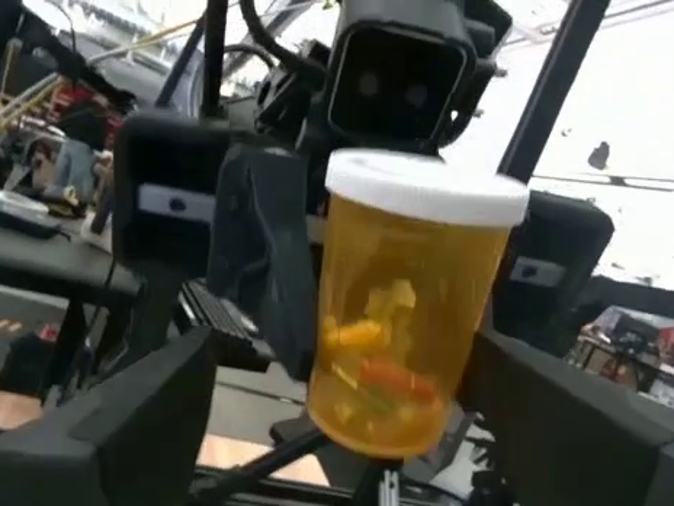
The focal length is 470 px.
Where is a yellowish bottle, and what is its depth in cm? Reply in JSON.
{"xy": [423, 218], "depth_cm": 8.5}
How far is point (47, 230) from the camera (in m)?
0.906
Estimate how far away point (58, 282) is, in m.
0.793
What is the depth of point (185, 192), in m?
0.175
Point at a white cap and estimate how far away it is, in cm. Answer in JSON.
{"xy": [404, 183], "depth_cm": 8.4}
